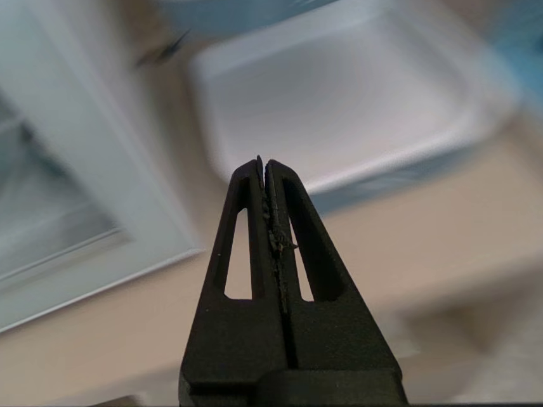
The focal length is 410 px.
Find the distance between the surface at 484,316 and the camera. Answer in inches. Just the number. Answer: 29.4
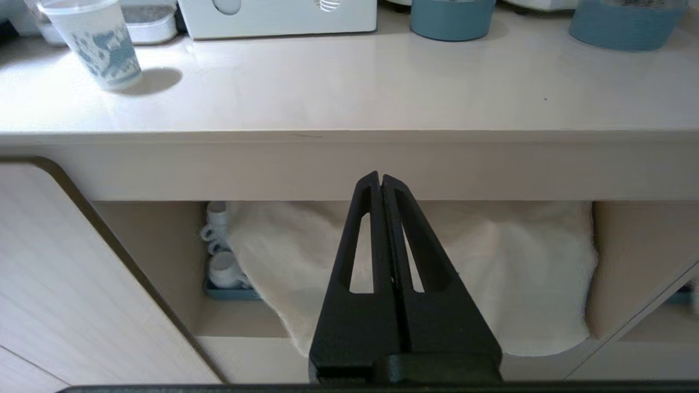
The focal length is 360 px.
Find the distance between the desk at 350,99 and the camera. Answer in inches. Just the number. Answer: 15.3
